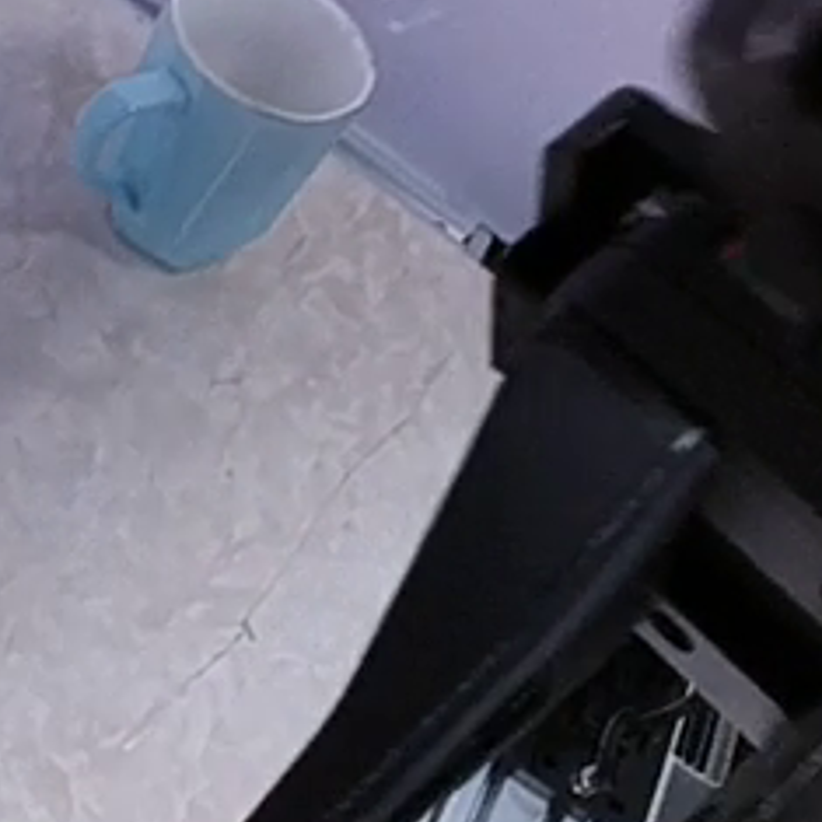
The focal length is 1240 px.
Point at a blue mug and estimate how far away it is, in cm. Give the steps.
Location: (176, 176)
Edges: (144, 57), (306, 179)
Size in pixels = √((306 − 144)² + (179 − 57)²) = 203 px
True size ≈ 7.7 cm
Depth = focal length × true size / size in pixels = 1240 × 7.7 / 203 = 47.0 cm
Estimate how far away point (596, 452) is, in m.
0.114
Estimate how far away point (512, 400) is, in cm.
11.8
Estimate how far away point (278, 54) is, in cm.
47.5
